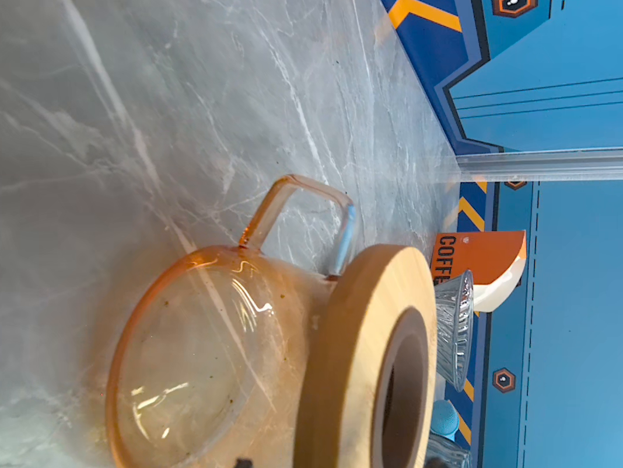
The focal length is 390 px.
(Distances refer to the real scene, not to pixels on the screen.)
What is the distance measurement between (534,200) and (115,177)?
0.829m

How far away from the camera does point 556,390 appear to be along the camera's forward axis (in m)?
0.713

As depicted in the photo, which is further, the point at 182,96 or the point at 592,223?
the point at 592,223

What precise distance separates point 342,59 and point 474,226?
0.635 meters

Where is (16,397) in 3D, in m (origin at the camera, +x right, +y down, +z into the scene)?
(-0.088, 0.046, 0.123)

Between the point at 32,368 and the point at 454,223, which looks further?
the point at 454,223

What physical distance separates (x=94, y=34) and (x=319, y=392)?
132mm

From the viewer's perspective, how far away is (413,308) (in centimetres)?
13.0

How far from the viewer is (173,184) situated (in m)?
0.171

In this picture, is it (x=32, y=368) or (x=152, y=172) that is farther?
(x=152, y=172)

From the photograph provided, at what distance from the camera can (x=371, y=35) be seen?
13.82 inches

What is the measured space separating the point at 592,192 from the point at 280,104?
0.758 meters

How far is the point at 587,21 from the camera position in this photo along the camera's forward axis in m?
0.410

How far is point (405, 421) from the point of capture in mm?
140

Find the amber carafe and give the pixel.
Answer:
(208, 375)

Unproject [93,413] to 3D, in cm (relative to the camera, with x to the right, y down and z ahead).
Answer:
(-7.7, 6.0, 14.2)

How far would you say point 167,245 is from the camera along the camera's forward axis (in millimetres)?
169

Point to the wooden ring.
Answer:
[360, 418]

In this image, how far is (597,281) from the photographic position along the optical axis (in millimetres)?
708
